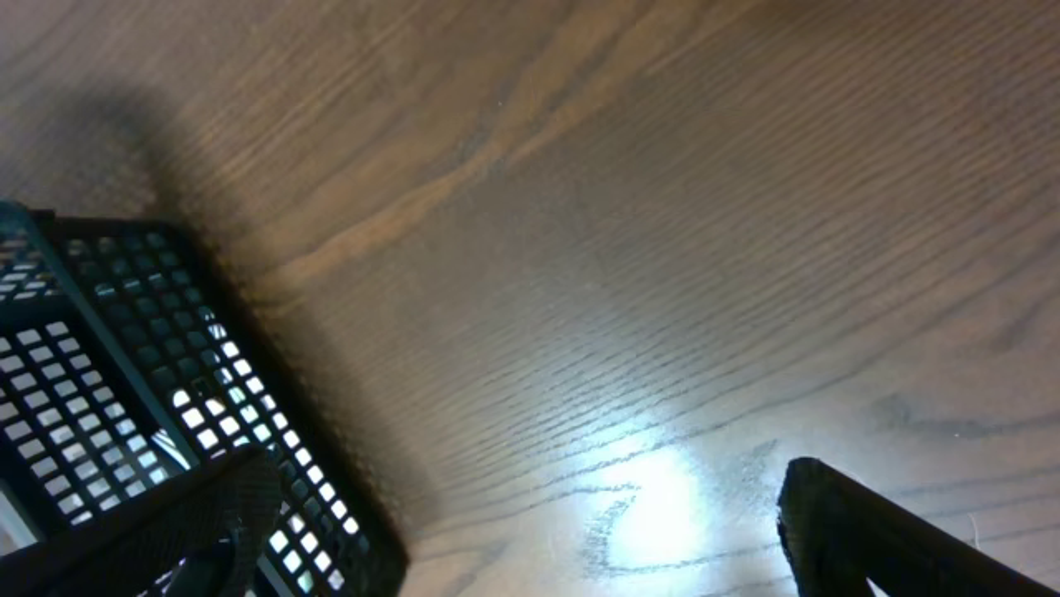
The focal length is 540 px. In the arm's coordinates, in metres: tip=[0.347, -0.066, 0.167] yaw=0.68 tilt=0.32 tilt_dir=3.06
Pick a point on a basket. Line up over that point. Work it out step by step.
Basket: at (144, 378)
Going straight down, the gripper lands at: (610, 292)
Gap right in the image ≈ -0.200 m
Gap up in the image ≈ -0.034 m
Image right, in the arm's axes = (cos(yaw), sin(yaw)) = (cos(0.68), sin(0.68)) = (0.778, 0.629)
Image up, in the arm's axes = (-sin(yaw), cos(yaw)) = (-0.629, 0.778)
Move = gap right * image right + gap up * image up = -0.200 * (0.778, 0.629) + (-0.034) * (-0.629, 0.778) = (-0.134, -0.152) m
Target = tip + move = (0.347, -0.066) + (-0.134, -0.152) = (0.213, -0.218) m
Length of the move = sqrt((-0.134)^2 + (-0.152)^2) = 0.203 m
Lined up before the move (within 0.02 m)? 0.203 >= 0.02, so no
